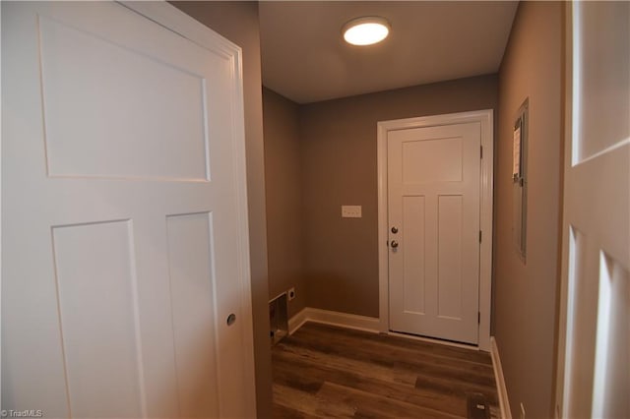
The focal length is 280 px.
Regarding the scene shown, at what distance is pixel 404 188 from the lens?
8.94 feet

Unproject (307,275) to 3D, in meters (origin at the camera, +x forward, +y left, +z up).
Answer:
(3.20, 0.08, -0.76)

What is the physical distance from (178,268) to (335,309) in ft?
7.81

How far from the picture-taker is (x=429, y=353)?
250cm

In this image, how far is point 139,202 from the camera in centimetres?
88

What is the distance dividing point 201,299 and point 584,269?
1.12 m

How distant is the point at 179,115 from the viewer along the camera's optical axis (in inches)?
40.1

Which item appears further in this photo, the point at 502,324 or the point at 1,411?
the point at 502,324

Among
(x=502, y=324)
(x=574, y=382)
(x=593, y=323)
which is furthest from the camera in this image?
(x=502, y=324)

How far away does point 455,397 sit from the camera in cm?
194

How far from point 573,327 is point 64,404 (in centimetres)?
116

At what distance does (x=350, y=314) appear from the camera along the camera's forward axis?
302 centimetres

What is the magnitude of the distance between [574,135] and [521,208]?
110 centimetres

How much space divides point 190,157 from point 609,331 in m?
1.16

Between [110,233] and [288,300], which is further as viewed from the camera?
[288,300]

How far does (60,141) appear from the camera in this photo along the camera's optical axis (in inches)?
27.9

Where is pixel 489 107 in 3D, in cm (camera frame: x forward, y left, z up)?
(237, -147, 86)

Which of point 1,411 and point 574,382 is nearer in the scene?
point 574,382

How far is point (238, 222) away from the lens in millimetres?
1274

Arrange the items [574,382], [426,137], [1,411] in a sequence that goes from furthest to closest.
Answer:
[426,137]
[1,411]
[574,382]

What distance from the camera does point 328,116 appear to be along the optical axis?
296 centimetres

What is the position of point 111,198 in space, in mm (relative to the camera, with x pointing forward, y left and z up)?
(807, 584, 33)

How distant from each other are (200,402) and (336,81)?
2.38 m
